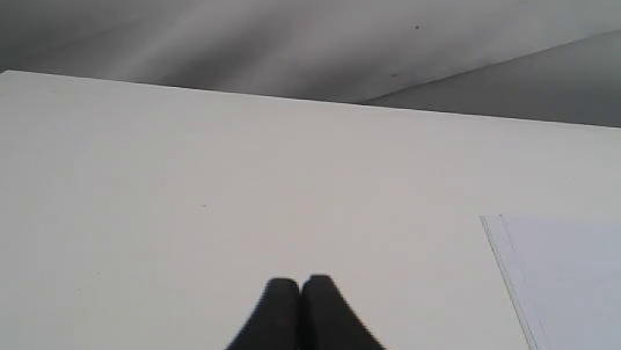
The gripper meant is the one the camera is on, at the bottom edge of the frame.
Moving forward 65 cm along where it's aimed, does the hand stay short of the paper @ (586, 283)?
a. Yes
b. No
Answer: b. No
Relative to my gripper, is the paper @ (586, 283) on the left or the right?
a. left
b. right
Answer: b. right
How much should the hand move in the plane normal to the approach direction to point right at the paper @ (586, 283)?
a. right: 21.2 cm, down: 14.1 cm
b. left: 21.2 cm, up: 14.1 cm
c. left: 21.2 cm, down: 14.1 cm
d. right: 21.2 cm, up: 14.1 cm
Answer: a. right: 21.2 cm, down: 14.1 cm
